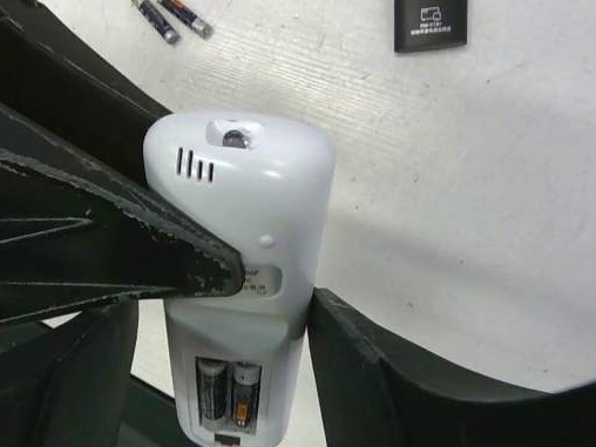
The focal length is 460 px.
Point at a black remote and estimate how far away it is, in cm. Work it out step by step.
Pixel: (431, 2)
Endpoints: (394, 5), (467, 5)
Apparent size = 467 - 394 = 73 px
Actual size ~ 3.9 cm
Distance from the camera = focal length * actual size / apparent size = 460 * 3.9 / 73 = 24.6 cm
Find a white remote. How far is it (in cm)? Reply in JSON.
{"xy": [238, 209], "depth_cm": 10.1}
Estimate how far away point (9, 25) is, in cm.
10.6
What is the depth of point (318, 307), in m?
0.128
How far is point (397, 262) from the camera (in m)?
0.296
